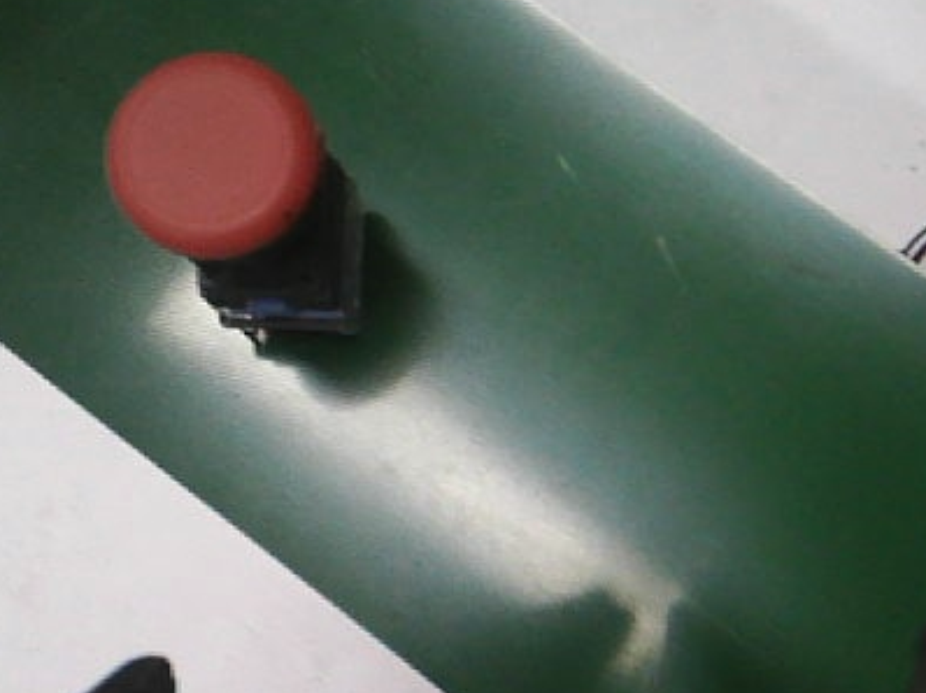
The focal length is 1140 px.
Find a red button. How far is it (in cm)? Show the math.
Position in the image: (212, 138)
Edges: (140, 229), (287, 82)
Size in the image = √((287 − 140)² + (229 − 82)²) = 208 px
True size ≈ 3.6 cm
Depth = focal length × true size / size in the image = 1140 × 3.6 / 208 = 19.7 cm
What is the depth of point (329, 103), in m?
0.285
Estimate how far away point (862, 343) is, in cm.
27.0
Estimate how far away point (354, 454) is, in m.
0.270
